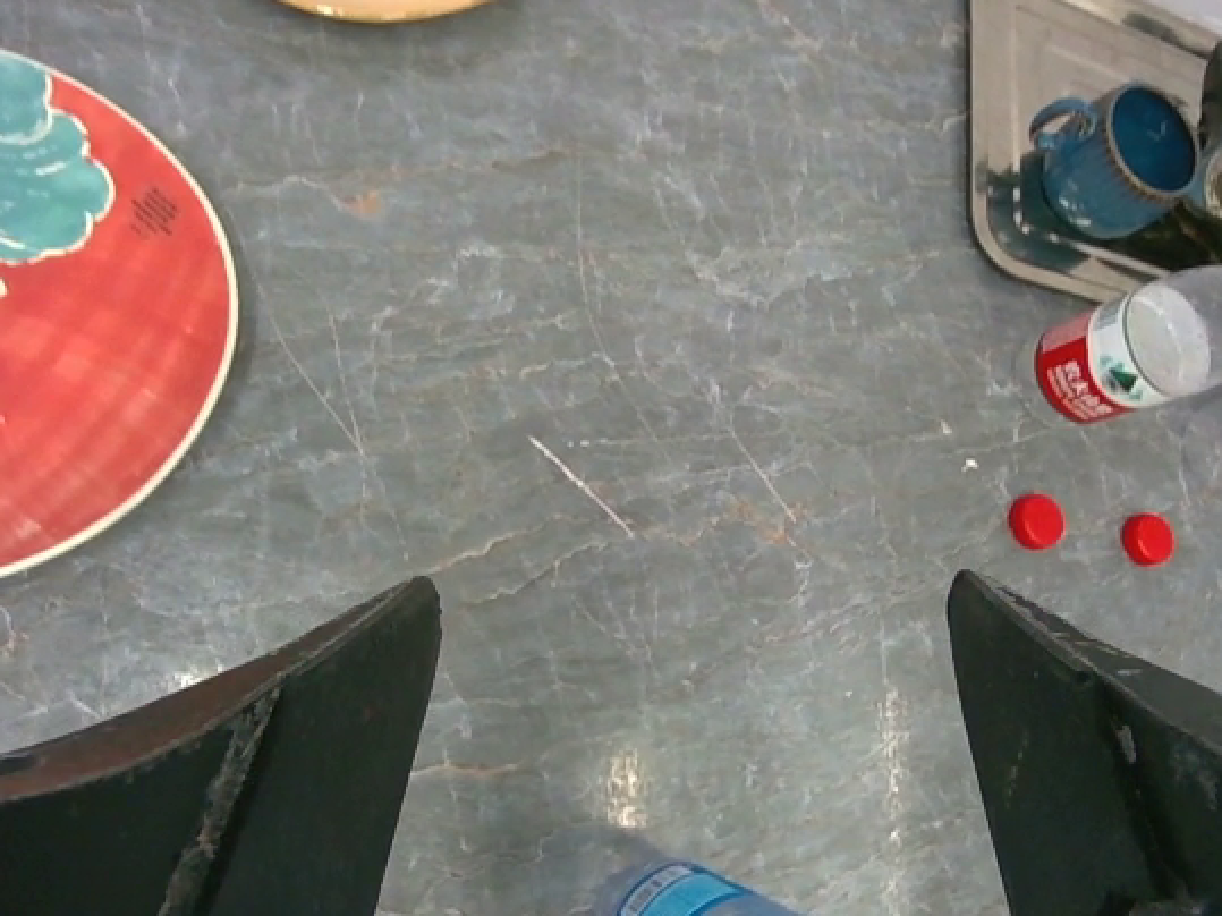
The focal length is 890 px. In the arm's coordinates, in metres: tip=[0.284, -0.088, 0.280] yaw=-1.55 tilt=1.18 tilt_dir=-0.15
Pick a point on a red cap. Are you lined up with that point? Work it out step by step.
Red cap: at (1034, 518)
Going straight down, the gripper lands at: (475, 681)
Offset right in the image ≈ 0.308 m
Offset up in the image ≈ 0.096 m
Image right, in the arm's axes = (cos(yaw), sin(yaw)) = (cos(-1.55), sin(-1.55)) = (0.021, -1.000)
Image up, in the arm's axes = (-sin(yaw), cos(yaw)) = (1.000, 0.021)
Move = offset right × image right + offset up × image up = 0.308 × (0.021, -1.000) + 0.096 × (1.000, 0.021) = (0.102, -0.306) m
Target = tip + move = (0.284, -0.088) + (0.102, -0.306) = (0.386, -0.394) m
Length of the move = √(0.102² + (-0.306)²) = 0.323 m
Lined up (within 0.02 m)? 0.323 ≥ 0.02, so no
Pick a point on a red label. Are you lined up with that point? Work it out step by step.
Red label: at (1064, 366)
Going straight down, the gripper lands at: (475, 681)
Offset right in the image ≈ 0.305 m
Offset up in the image ≈ 0.174 m
Image right, in the arm's axes = (cos(yaw), sin(yaw)) = (cos(-1.55), sin(-1.55)) = (0.021, -1.000)
Image up, in the arm's axes = (-sin(yaw), cos(yaw)) = (1.000, 0.021)
Move = offset right × image right + offset up × image up = 0.305 × (0.021, -1.000) + 0.174 × (1.000, 0.021) = (0.180, -0.301) m
Target = tip + move = (0.284, -0.088) + (0.180, -0.301) = (0.464, -0.389) m
Length of the move = √(0.180² + (-0.301)²) = 0.351 m
Lined up (within 0.02 m)? 0.351 ≥ 0.02, so no
